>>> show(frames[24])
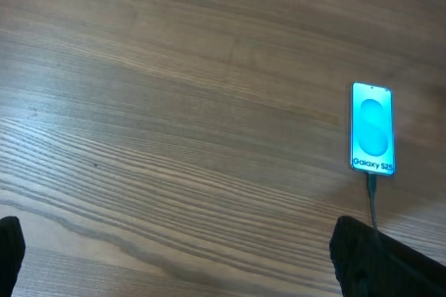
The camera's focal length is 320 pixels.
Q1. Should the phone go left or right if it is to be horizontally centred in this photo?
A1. left

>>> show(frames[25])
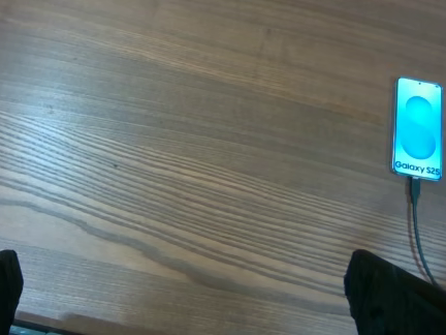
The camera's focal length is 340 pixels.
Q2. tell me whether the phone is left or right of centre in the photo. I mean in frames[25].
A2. right

